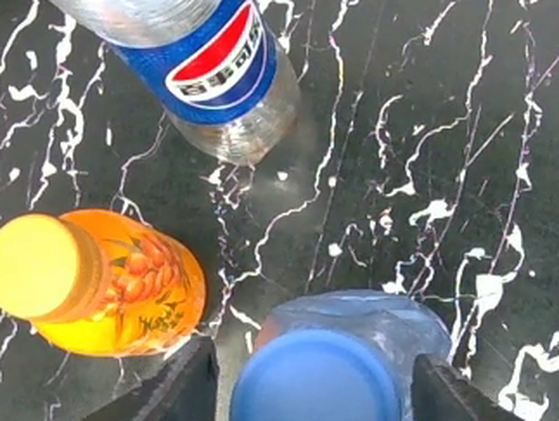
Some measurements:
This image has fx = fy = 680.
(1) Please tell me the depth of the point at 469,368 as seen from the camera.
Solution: 32.4 cm
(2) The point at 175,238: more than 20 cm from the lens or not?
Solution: yes
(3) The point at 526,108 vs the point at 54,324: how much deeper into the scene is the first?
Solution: 7.7 cm
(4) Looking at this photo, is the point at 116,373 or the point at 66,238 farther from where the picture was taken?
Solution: the point at 116,373
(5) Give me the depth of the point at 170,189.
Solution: 37.5 cm
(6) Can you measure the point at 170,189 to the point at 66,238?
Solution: 12.8 cm
